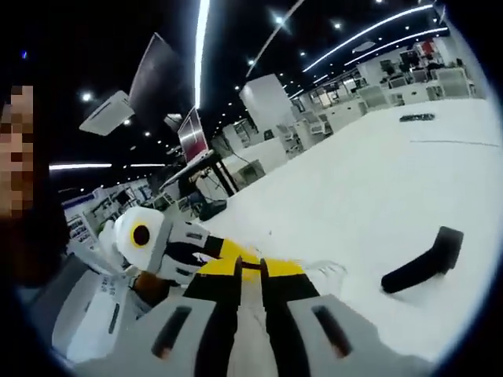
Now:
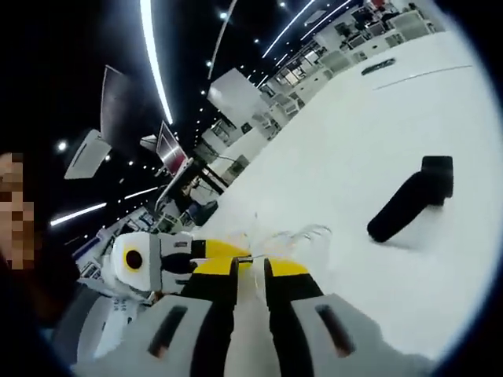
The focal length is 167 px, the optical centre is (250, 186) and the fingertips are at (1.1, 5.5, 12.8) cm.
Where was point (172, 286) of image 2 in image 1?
[171, 273]
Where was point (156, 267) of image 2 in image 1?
[160, 249]
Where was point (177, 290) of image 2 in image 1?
[175, 278]
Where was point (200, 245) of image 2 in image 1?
[216, 243]
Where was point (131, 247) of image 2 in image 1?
[142, 223]
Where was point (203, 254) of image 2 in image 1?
[217, 252]
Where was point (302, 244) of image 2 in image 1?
[316, 275]
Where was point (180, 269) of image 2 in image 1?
[184, 259]
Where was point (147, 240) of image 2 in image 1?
[160, 221]
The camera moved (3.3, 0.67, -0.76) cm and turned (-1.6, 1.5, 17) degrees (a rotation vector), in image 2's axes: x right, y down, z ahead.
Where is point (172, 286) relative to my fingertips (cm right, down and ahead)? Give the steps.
In image 1: (171, 273)
Lens distortion: too large to triangulate
Estimated depth ≈ 16.2 cm
Right of the camera ≈ -9.7 cm
Down from the camera ≈ 12.4 cm
From the fingertips = (right, down, depth) − fingertips = (-9.7, 12.4, 16.2) − (1.1, 5.5, 12.8) = (-10.8, 6.9, 3.4) cm
Between the fingers? no
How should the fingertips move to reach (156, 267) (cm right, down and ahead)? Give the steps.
In image 1: (160, 249)
Lens distortion: too large to triangulate
Estimated depth ≈ 16.6 cm
Right of the camera ≈ -11.9 cm
Down from the camera ≈ 10.2 cm
From the fingertips = (right, down, depth) − fingertips = (-11.9, 10.2, 16.6) − (1.1, 5.5, 12.8) = (-13.0, 4.7, 3.8) cm
Between the fingers? no
